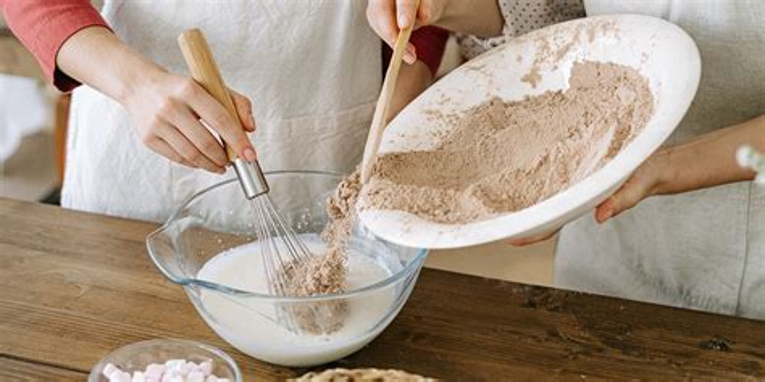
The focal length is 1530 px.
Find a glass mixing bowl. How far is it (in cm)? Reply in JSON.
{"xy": [263, 310], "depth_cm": 123.5}
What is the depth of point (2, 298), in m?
1.362
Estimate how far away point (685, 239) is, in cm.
146.0
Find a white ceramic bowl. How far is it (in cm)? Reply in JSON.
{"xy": [554, 70], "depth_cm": 135.6}
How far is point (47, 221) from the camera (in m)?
1.482
